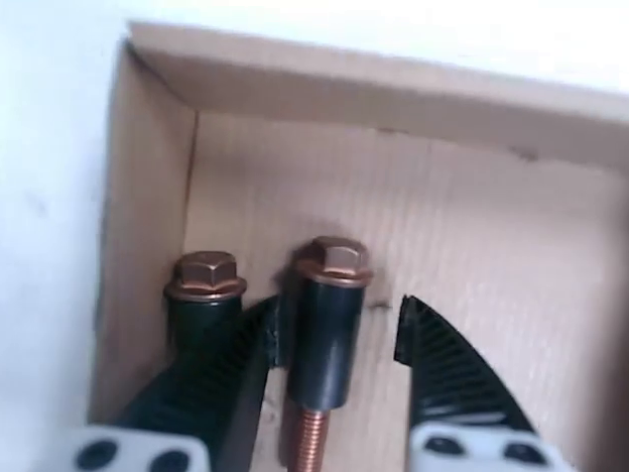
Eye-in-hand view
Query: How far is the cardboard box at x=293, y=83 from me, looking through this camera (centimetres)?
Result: Roughly 8.4cm.
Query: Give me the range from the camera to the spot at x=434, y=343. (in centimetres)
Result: Roughly 10.4cm from the viewpoint.
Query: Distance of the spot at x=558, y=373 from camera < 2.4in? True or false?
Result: false
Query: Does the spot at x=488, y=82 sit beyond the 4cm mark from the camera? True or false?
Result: true
